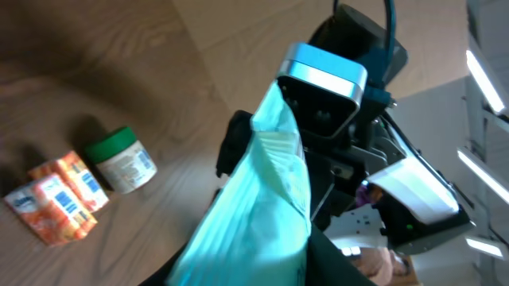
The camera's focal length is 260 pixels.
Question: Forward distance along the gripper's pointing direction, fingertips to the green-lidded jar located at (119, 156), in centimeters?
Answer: Approx. 23.6 centimeters

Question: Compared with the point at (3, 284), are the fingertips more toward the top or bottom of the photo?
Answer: Top

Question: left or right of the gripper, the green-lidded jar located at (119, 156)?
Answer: Left

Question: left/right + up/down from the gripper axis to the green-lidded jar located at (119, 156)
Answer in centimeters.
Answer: 18.6 centimeters left, 9.8 centimeters down

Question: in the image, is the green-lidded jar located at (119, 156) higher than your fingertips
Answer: Yes

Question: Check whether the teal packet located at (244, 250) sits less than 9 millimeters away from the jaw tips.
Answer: No

